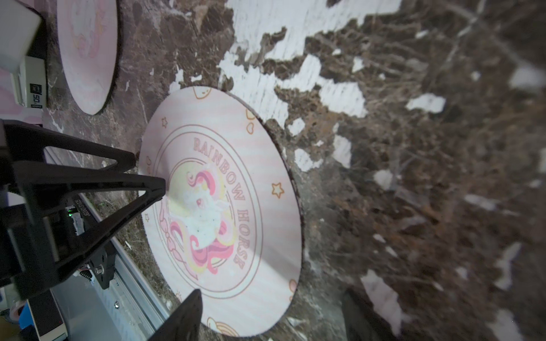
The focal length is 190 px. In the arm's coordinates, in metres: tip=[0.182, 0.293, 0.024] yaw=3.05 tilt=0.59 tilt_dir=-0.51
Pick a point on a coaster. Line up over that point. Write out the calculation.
Coaster: at (222, 226)
Where the gripper would land: (297, 258)
Error right in the image ≈ -0.058 m
Error up in the image ≈ 0.003 m
Image right, in the arm's axes = (cos(yaw), sin(yaw)) = (cos(3.05), sin(3.05)) = (-0.996, 0.091)
Image up, in the arm's axes = (-sin(yaw), cos(yaw)) = (-0.091, -0.996)
Move = error right × image right + error up × image up = -0.058 × (-0.996, 0.091) + 0.003 × (-0.091, -0.996) = (0.057, -0.008) m
New position = tip + move = (0.182, 0.293) + (0.057, -0.008) = (0.239, 0.285) m
Distance to move = √(0.057² + (-0.008)²) = 0.058 m
Lined up to begin with (within 0.02 m)? 0.058 ≥ 0.02, so no
